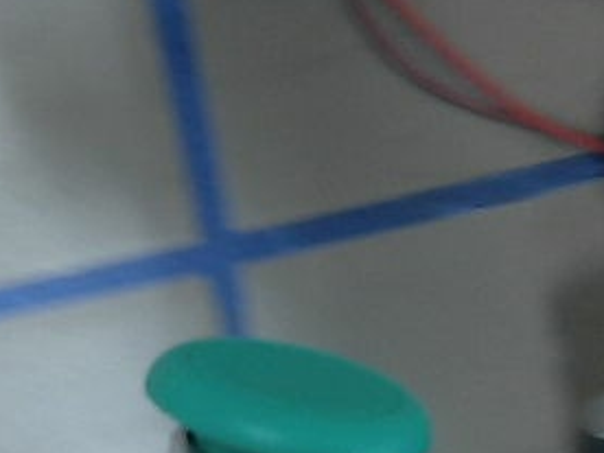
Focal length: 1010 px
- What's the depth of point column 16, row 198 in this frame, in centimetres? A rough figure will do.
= 30
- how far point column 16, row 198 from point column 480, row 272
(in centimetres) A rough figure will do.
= 14
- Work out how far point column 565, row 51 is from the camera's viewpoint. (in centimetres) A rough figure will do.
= 31
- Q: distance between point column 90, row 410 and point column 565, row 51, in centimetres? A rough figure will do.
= 18
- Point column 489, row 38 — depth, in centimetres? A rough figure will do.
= 31
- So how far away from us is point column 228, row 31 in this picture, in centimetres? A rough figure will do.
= 29
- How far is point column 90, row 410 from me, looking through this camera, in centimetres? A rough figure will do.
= 32
